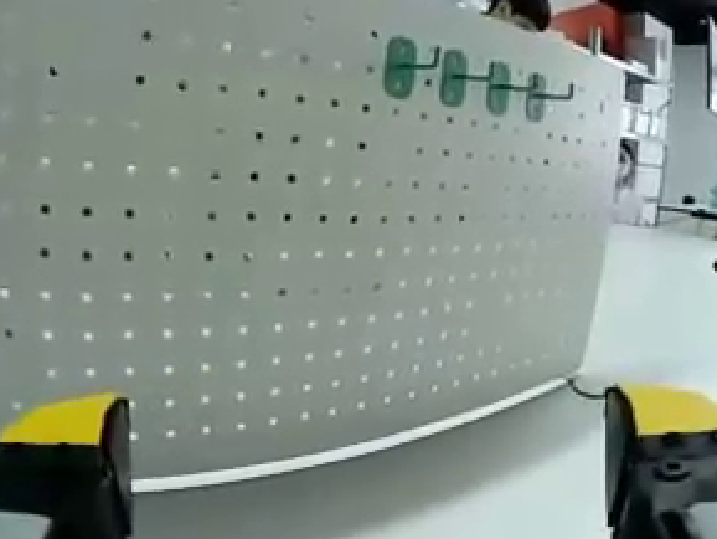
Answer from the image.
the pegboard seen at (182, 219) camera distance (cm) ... 30.5
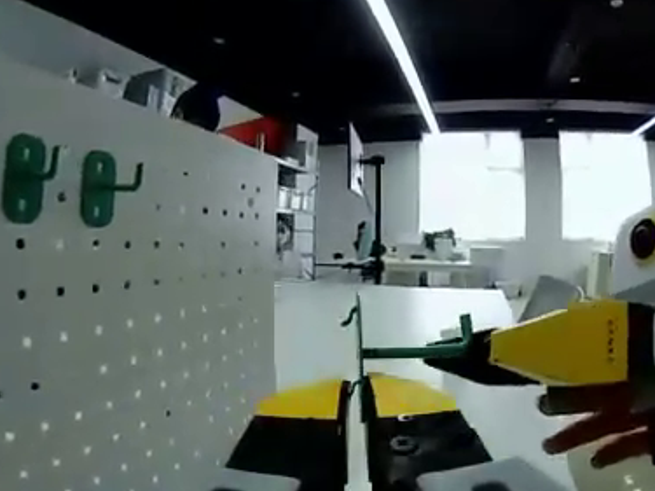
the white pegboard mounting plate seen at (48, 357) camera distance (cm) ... 15.5
